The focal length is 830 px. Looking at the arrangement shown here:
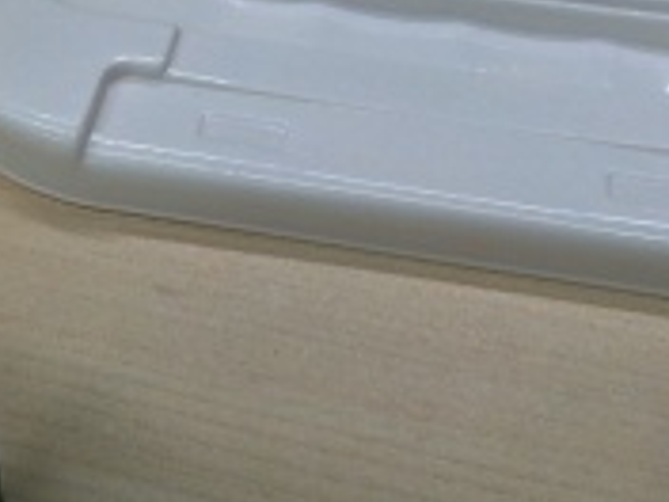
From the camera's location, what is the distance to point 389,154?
0.107 meters

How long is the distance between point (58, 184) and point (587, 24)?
78mm

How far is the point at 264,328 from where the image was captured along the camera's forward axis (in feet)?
0.346

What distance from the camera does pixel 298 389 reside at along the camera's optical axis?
0.101 m

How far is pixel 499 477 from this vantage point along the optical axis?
0.096m

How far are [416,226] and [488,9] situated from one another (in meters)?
0.038

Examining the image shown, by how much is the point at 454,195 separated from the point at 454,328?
1.7 centimetres

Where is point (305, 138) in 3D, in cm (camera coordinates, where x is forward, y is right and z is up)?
(10.8, -0.4, 1.4)

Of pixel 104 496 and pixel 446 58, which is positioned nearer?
pixel 104 496

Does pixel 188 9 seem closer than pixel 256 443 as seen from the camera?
No

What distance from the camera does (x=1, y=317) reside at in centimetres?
10.6

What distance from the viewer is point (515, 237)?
10.4 cm

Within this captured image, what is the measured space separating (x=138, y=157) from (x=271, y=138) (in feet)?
0.056

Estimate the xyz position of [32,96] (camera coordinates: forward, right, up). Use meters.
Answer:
(0.108, -0.039, 0.020)

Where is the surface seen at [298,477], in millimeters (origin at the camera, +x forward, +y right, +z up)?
(96, -4, -27)

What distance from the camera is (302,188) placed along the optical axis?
0.105 meters

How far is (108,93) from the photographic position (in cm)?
11.0

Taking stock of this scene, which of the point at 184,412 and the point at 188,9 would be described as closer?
the point at 184,412

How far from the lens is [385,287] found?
4.28 inches

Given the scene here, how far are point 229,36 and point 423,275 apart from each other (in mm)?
43

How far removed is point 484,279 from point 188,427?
4.3 centimetres
